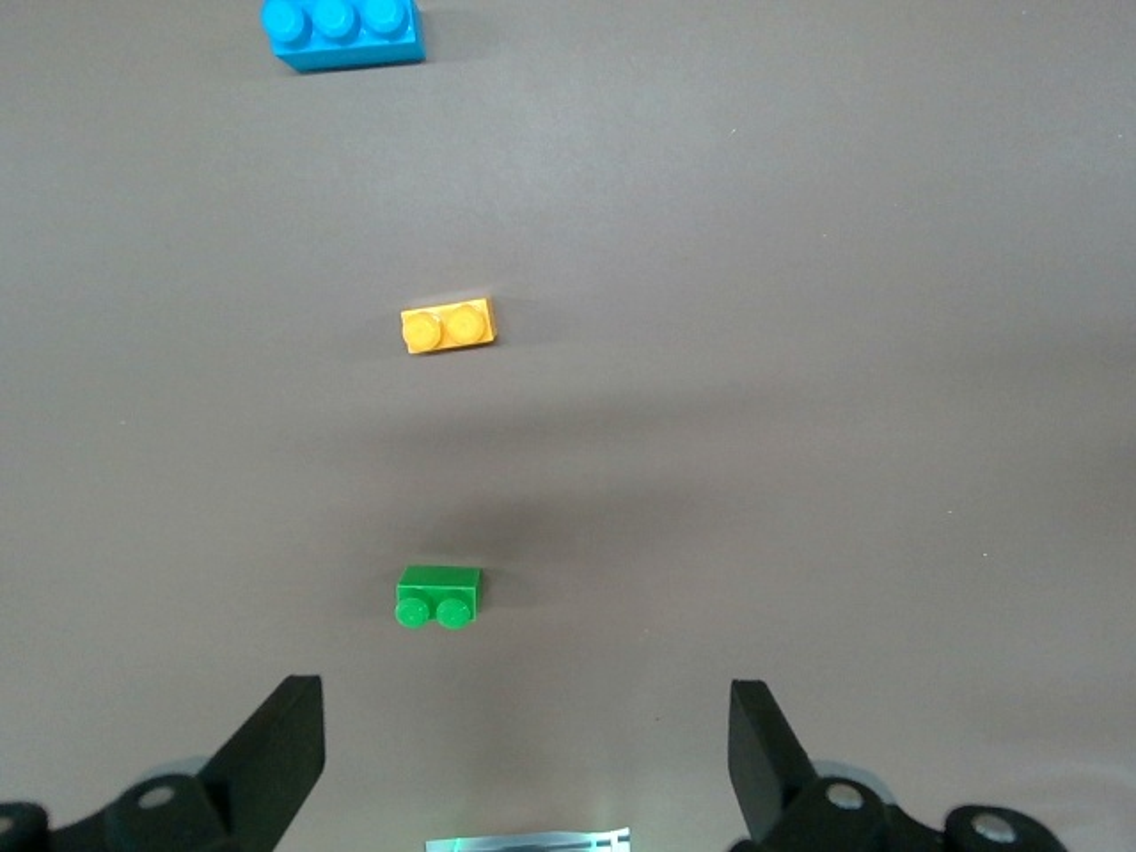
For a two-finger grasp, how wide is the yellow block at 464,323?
Around 1.2in, I'd say.
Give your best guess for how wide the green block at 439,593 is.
It's about 2.5in across.
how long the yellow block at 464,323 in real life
I'd say 2.5in.
